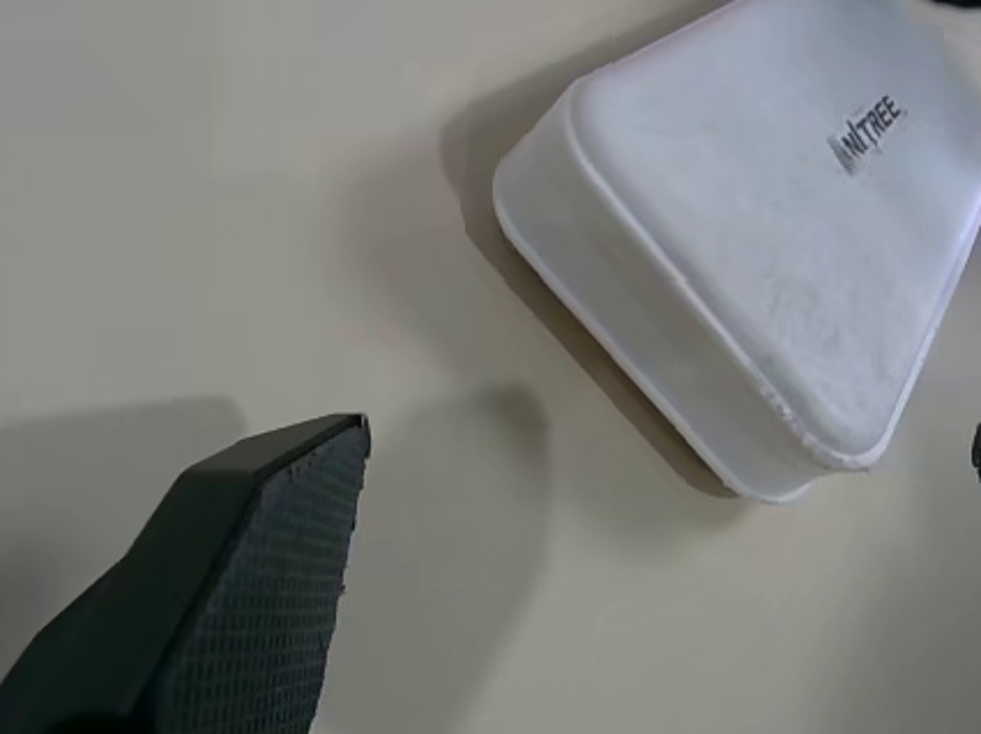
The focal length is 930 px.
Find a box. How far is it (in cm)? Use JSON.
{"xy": [765, 265], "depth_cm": 16.2}
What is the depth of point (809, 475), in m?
0.158
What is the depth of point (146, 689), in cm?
5.7
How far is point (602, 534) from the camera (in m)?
0.157
